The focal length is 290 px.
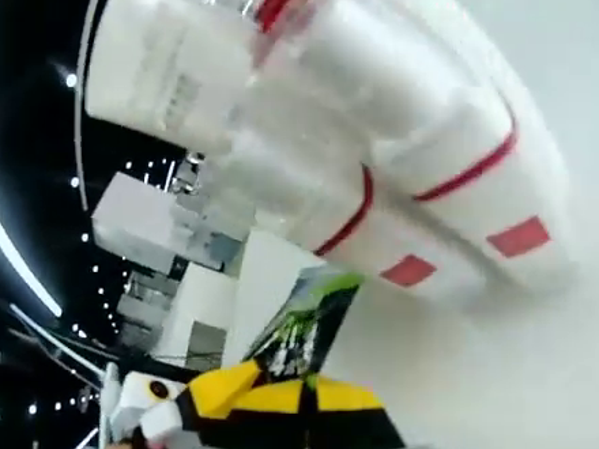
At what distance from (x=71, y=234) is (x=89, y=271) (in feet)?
3.650

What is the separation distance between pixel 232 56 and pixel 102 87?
0.051 meters

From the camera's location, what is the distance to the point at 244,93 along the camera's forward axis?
7.6 cm

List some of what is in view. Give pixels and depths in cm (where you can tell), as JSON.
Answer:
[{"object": "white ribbed tub", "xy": [170, 70], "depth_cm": 7.4}, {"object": "white table", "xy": [586, 384]}, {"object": "thin green-printed flat packet", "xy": [306, 323]}]

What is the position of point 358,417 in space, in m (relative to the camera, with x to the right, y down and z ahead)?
(0.019, 0.061, 0.075)

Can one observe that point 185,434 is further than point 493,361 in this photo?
Yes

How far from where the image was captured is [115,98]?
7.9 cm

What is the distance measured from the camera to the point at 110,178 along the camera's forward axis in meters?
4.345

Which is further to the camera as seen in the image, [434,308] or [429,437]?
[434,308]

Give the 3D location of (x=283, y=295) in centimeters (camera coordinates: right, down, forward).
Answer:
(-1.6, 7.4, 29.1)

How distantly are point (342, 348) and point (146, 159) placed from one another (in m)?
5.981

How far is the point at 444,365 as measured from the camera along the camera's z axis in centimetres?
10.4

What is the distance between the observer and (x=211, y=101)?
80mm

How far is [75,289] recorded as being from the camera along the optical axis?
384.8 centimetres

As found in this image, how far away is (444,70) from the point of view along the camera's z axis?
0.041 metres

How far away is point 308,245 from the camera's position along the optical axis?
8.1cm

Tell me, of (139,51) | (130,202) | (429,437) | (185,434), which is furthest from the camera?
(130,202)

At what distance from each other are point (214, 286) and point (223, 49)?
6.452 feet
